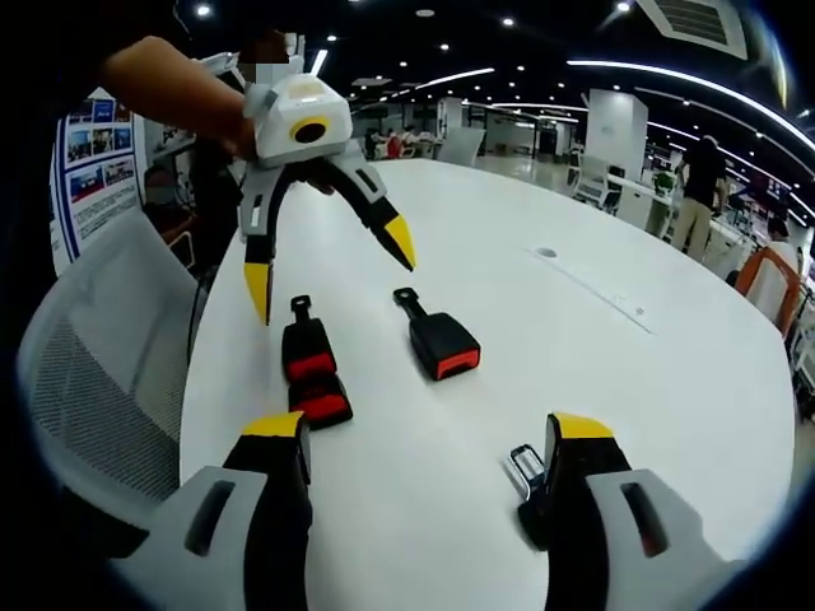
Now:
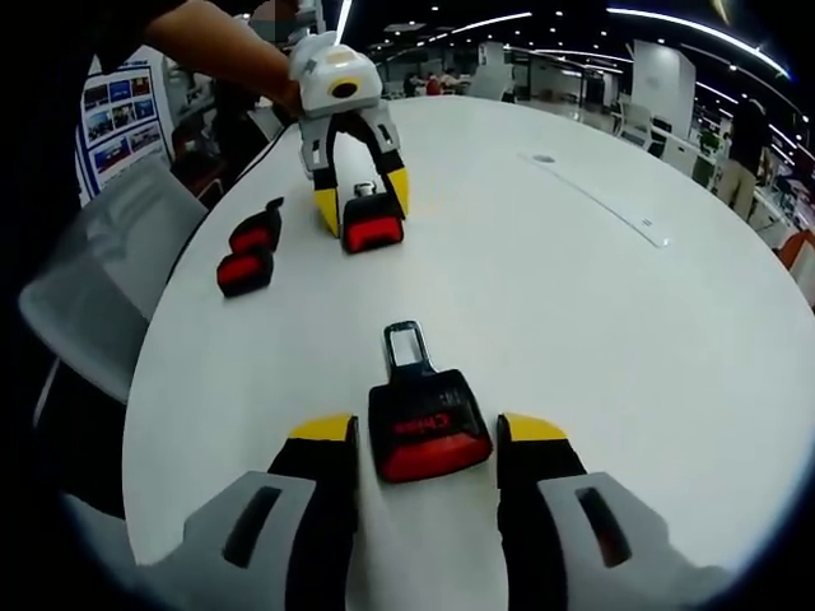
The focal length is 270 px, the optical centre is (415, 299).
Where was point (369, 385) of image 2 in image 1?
[504, 497]
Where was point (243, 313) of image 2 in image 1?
[336, 451]
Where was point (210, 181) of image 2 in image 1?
[180, 233]
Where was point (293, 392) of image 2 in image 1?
[441, 521]
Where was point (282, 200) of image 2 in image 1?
[308, 298]
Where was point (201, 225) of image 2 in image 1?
[203, 310]
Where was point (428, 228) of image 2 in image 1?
[488, 348]
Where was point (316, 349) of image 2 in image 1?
[445, 481]
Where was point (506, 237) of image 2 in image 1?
[550, 352]
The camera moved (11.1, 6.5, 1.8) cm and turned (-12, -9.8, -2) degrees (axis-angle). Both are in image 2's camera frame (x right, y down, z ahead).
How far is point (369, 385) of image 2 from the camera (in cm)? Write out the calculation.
Same point in image 1: (504, 497)
Lens distortion: too large to triangulate
Depth ~ 14.3 cm
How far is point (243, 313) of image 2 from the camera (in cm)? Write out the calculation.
Same point in image 1: (336, 451)
Lens distortion: too large to triangulate
Depth ~ 19.3 cm
